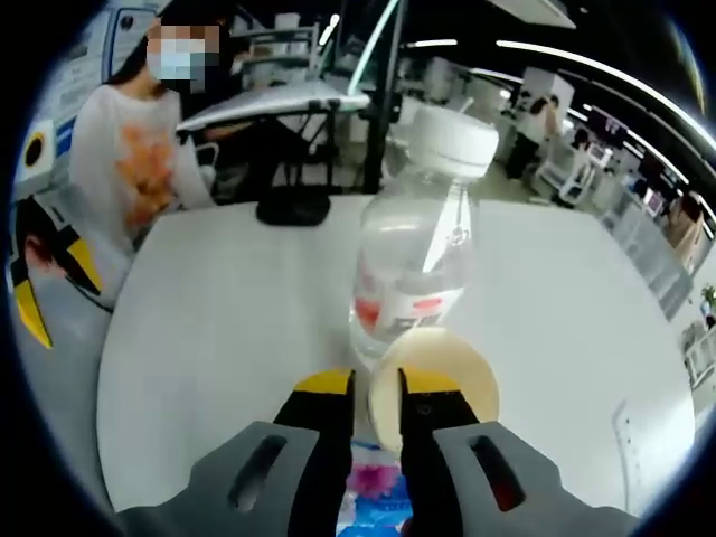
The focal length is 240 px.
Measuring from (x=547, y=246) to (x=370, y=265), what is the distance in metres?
0.389

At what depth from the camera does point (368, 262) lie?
104 millimetres

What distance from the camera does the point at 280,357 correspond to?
16.7 cm

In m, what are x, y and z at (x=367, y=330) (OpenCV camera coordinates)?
(0.000, 0.037, 0.126)

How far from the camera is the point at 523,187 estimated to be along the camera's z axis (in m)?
2.532

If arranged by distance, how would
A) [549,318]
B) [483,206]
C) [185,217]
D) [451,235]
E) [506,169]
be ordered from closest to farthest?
[451,235], [549,318], [185,217], [483,206], [506,169]

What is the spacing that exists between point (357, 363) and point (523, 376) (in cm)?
15.8

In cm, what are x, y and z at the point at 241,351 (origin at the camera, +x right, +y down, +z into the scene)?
(-10.2, 7.2, 16.4)

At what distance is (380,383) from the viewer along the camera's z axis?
0.088 meters

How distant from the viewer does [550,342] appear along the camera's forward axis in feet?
0.646

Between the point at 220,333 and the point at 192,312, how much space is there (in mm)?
42

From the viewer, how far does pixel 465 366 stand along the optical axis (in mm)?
99

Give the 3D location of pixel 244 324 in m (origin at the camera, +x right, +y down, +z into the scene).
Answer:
(-0.106, 0.054, 0.181)

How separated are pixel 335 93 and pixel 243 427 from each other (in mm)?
350

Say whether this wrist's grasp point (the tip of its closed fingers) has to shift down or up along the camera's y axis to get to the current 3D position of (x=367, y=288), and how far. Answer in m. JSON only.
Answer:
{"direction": "up", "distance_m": 0.044}

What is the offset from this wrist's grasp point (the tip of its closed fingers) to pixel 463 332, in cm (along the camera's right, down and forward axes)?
(7.8, 1.0, 7.4)

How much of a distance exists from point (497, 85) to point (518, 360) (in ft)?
13.764

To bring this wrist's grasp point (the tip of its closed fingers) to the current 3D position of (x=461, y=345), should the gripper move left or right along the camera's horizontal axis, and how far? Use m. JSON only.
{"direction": "right", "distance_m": 0.035}

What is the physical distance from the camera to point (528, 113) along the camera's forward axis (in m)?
1.887

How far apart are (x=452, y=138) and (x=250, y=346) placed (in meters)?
0.194

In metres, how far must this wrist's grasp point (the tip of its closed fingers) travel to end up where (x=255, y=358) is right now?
0.108

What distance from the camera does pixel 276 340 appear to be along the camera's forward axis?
17.7cm

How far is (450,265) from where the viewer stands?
0.294ft

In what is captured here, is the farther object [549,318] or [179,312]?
[549,318]

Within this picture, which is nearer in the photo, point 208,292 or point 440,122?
point 440,122

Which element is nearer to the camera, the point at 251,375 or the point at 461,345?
the point at 461,345

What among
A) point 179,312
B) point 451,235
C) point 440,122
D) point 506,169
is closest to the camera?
point 440,122
